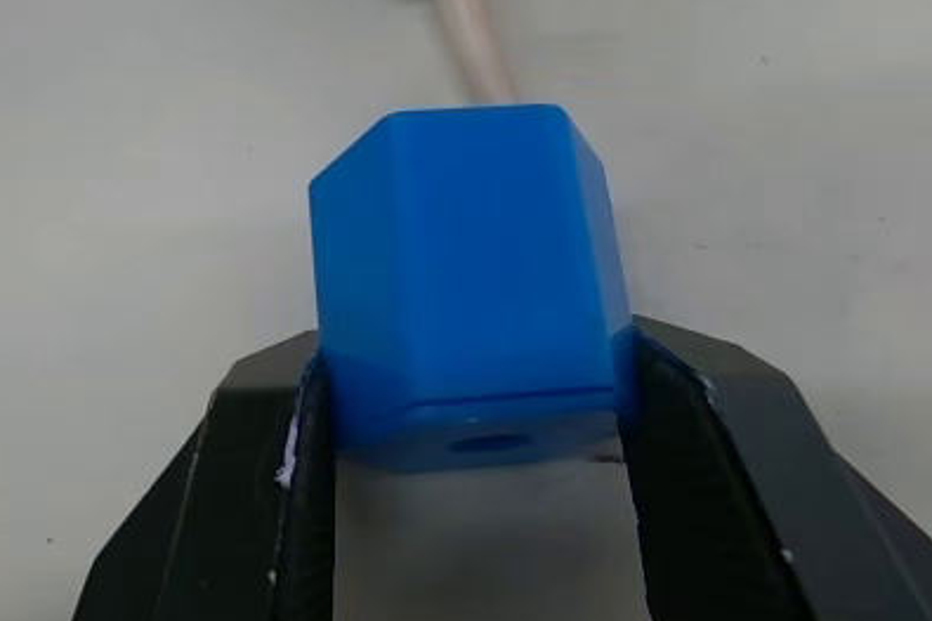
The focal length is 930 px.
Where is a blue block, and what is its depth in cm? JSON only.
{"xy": [470, 282], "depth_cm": 8.0}
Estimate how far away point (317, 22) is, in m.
0.122
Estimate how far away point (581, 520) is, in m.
0.096
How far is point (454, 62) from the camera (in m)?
0.119
